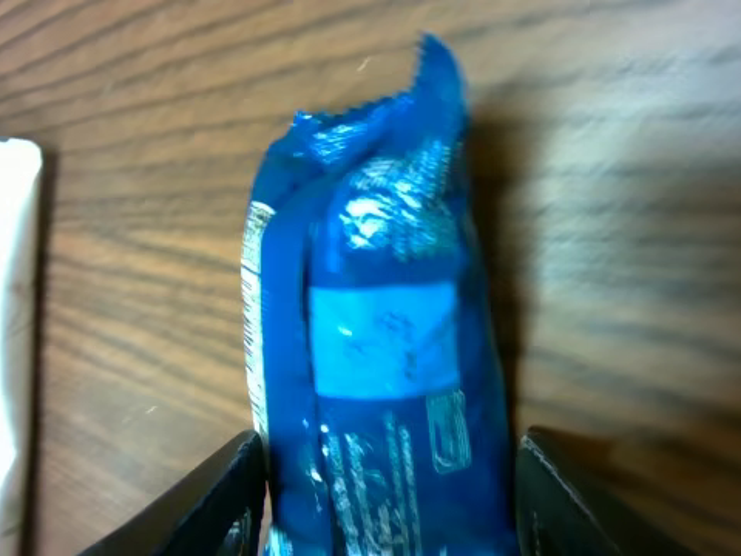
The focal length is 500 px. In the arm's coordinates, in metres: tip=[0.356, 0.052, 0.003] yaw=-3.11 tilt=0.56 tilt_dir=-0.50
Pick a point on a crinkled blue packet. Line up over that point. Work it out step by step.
Crinkled blue packet: pixel (377, 393)
Spot straight below the gripper: (386, 459)
Error right in the picture ≈ 0.005 m
Error up in the picture ≈ 0.019 m
Picture right, in the arm's axes = (cos(yaw), sin(yaw)) = (cos(-3.11), sin(-3.11)) = (-1.000, -0.032)
Picture up, in the arm's axes = (-sin(yaw), cos(yaw)) = (0.032, -1.000)
Move = error right × picture right + error up × picture up = 0.005 × (-1.000, -0.032) + 0.019 × (0.032, -1.000) = (-0.004, -0.019) m
New position = tip + move = (0.356, 0.052) + (-0.004, -0.019) = (0.352, 0.033) m
Distance to move = √((-0.004)² + (-0.019)²) = 0.019 m
Lined up before moving (within 0.02 m)? 0.019 < 0.02, so yes
